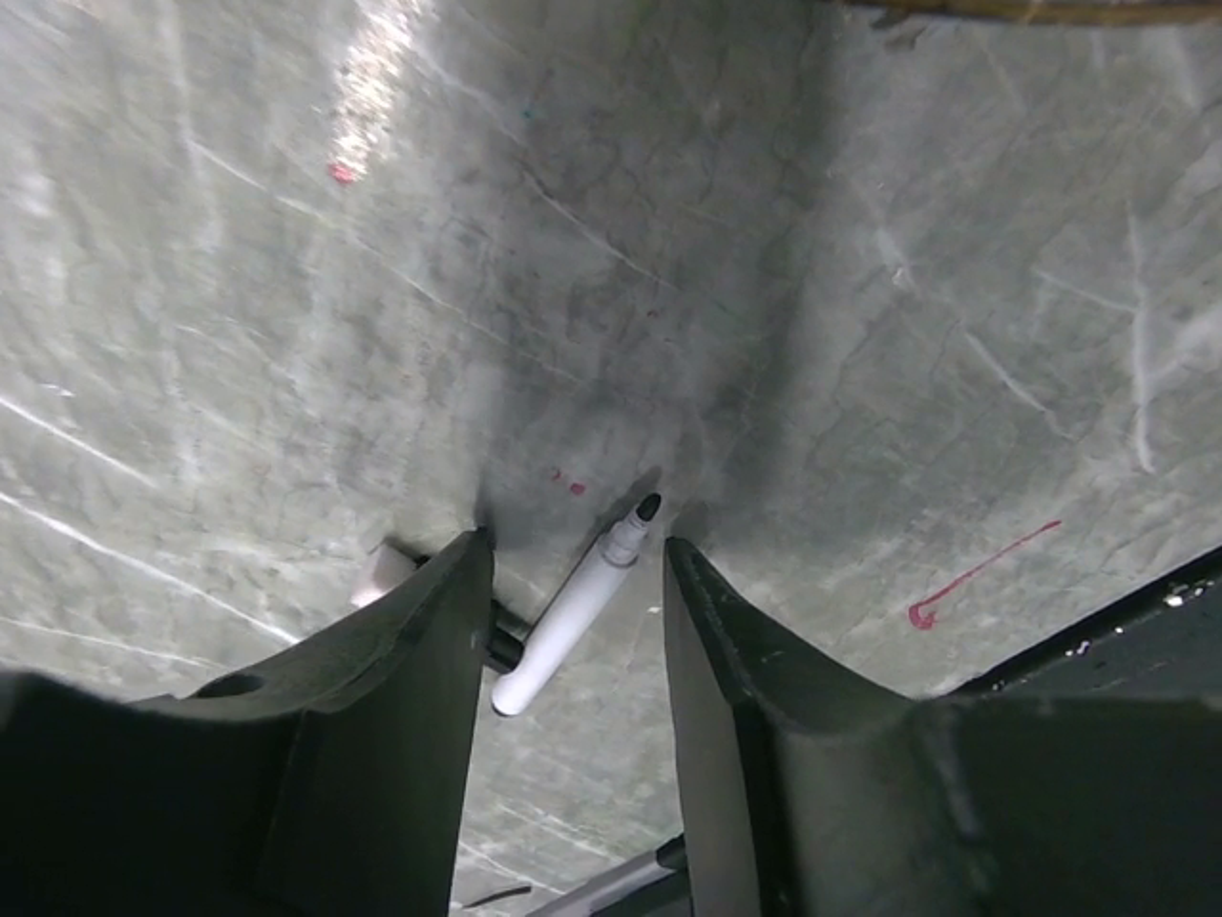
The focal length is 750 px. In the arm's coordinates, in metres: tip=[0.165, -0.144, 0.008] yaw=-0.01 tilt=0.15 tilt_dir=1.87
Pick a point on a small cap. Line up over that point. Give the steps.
Small cap: pixel (652, 505)
Going straight down, the gripper lands at: (580, 539)
Offset right in the image ≈ 0.014 m
Offset up in the image ≈ 0.015 m
Image right, in the arm's axes = (cos(yaw), sin(yaw)) = (cos(-0.01), sin(-0.01)) = (1.000, -0.010)
Image up, in the arm's axes = (-sin(yaw), cos(yaw)) = (0.010, 1.000)
Move = offset right * image right + offset up * image up = 0.014 * (1.000, -0.010) + 0.015 * (0.010, 1.000) = (0.014, 0.015) m
New position = tip + move = (0.165, -0.144) + (0.014, 0.015) = (0.179, -0.129) m
Distance to move = sqrt(0.014^2 + 0.015^2) = 0.021 m
Lined up before moving (within 0.02 m)? 0.021 >= 0.02, so no
